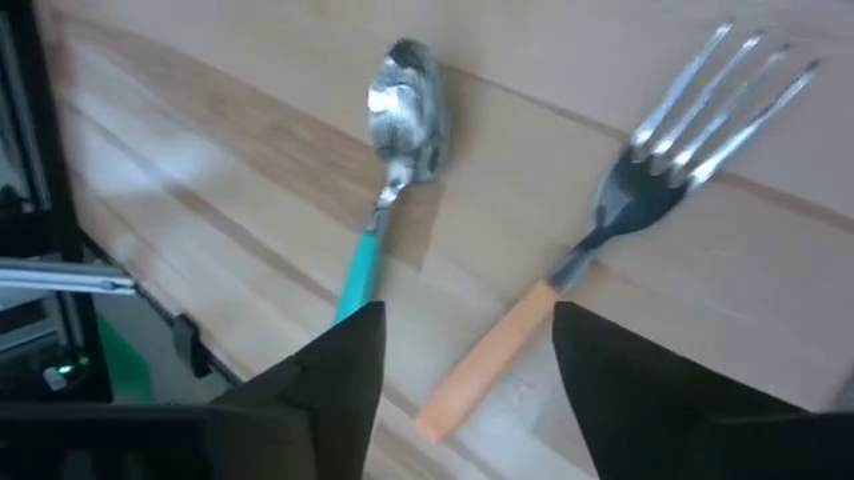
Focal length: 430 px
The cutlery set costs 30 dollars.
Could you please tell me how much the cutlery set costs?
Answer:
The cutlery set costs 30 dollars.
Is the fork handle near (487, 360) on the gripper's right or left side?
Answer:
right
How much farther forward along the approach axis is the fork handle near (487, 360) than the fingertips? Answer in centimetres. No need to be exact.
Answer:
6 cm
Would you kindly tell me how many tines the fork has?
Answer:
Four tines
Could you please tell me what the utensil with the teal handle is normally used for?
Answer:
It is normally used for scooping, stirring or eating food.
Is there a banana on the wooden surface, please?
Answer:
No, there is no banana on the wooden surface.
